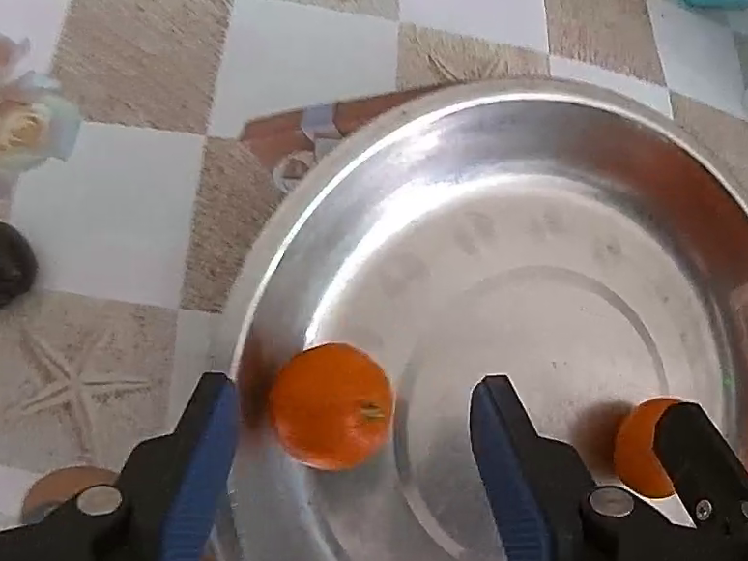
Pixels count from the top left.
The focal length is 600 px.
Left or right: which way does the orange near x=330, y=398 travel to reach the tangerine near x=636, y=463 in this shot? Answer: Right
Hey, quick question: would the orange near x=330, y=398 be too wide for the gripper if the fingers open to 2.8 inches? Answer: No
